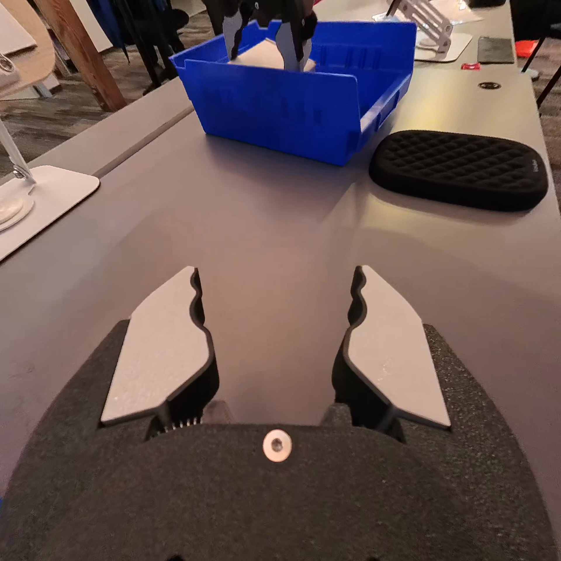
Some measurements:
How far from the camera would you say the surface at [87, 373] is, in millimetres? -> 67 millimetres
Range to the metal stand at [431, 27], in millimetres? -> 584 millimetres
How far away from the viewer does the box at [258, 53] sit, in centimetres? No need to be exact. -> 39 centimetres
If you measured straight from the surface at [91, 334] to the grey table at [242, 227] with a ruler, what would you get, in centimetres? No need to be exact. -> 18 centimetres
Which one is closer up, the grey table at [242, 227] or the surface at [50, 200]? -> the grey table at [242, 227]
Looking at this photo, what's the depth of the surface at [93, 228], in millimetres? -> 299 millimetres
